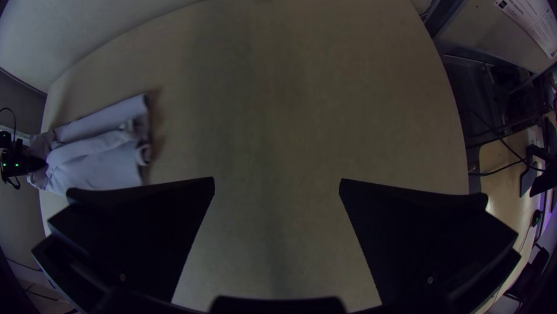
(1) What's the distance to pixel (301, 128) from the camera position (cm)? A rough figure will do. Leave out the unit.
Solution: 25
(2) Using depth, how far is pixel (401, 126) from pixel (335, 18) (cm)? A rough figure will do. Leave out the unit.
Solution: 20
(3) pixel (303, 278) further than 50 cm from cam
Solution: no
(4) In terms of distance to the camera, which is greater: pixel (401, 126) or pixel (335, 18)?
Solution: pixel (335, 18)
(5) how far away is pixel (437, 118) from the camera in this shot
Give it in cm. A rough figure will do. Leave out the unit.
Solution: 23
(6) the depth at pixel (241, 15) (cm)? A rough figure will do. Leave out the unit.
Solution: 30
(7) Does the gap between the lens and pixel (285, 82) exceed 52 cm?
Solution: no
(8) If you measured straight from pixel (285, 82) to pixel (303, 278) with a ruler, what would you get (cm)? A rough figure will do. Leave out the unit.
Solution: 26
